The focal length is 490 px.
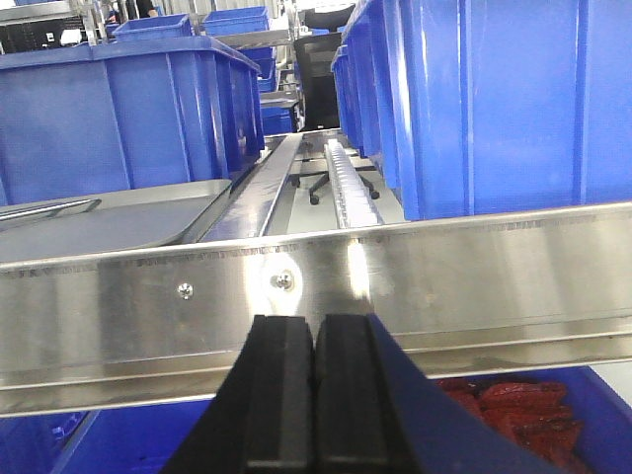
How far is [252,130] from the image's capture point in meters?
0.84

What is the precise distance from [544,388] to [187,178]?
679 millimetres

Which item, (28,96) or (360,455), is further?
(28,96)

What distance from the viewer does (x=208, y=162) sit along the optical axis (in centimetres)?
53.4

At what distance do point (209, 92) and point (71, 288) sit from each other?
310 millimetres

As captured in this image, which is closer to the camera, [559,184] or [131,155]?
[559,184]

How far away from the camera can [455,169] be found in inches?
11.59

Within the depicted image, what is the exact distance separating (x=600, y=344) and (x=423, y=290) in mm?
103

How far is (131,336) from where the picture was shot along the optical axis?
282 mm

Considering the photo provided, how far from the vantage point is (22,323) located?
0.28 m

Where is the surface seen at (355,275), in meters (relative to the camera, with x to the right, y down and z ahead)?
(0.023, 0.030, 0.277)

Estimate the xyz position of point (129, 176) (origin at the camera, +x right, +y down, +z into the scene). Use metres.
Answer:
(-0.200, -0.049, 0.533)

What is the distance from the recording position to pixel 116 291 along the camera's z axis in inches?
11.10

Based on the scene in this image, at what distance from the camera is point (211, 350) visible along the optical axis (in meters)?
0.28

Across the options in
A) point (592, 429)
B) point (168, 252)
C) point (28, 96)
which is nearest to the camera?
point (168, 252)

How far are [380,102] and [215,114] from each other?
22.1 centimetres

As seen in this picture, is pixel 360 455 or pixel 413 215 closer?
pixel 360 455

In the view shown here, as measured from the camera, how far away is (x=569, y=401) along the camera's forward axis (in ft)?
2.68

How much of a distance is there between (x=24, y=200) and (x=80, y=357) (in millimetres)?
333

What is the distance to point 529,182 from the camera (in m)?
0.29

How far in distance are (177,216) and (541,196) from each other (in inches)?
11.67

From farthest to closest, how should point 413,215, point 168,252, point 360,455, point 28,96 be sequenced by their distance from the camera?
point 28,96
point 413,215
point 168,252
point 360,455

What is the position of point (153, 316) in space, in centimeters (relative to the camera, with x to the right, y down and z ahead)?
(-9.2, 5.4, 28.1)
